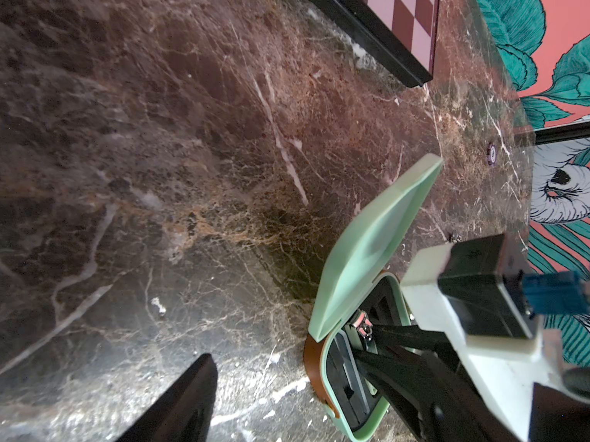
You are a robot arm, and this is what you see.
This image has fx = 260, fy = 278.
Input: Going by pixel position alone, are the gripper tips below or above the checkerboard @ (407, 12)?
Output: below
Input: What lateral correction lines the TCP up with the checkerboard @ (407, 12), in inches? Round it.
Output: right: 3
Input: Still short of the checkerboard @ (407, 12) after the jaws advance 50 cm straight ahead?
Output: no
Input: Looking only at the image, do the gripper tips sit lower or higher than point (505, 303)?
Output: lower
